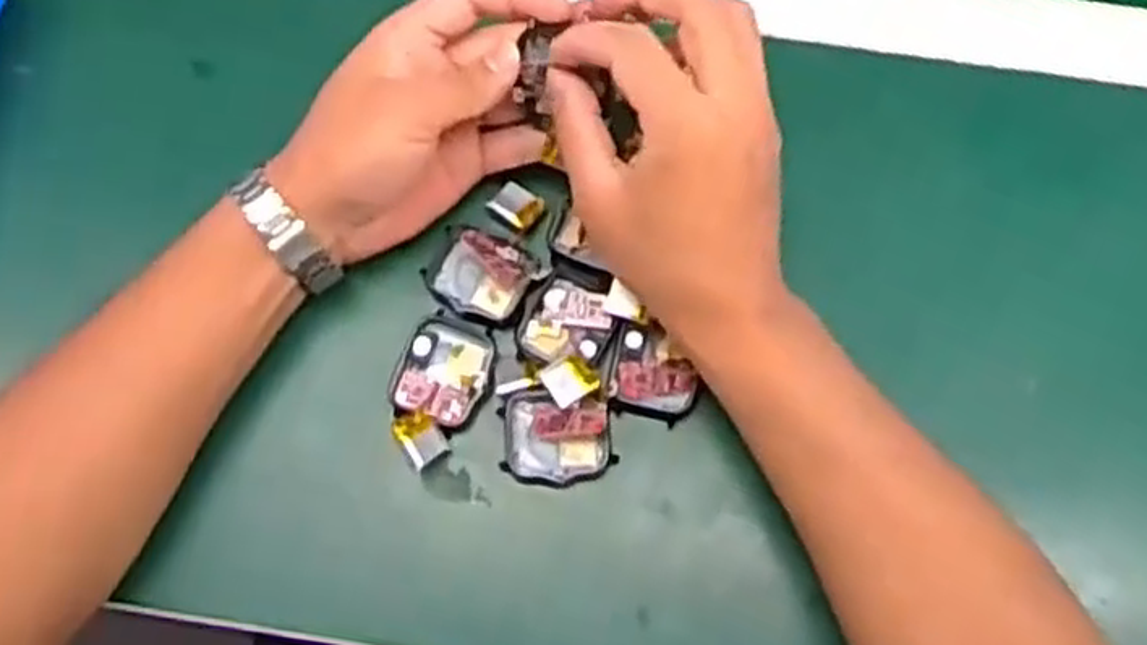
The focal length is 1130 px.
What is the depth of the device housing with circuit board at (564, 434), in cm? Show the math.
Edges: (503, 439), (611, 439)
True span ≈ 4.5 cm
Span in the image = 611 - 503 = 108 px
Depth = focal length · true span / span in the image = 1130 · 4.5 / 108 = 47.1 cm
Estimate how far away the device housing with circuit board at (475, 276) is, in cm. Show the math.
Edges: (428, 266), (515, 314)
True span ≈ 4.3 cm
Span in the image = √((515 - 428)² + (314 - 266)²) = 99 px
Depth = focal length · true span / span in the image = 1130 · 4.3 / 99 = 49.1 cm
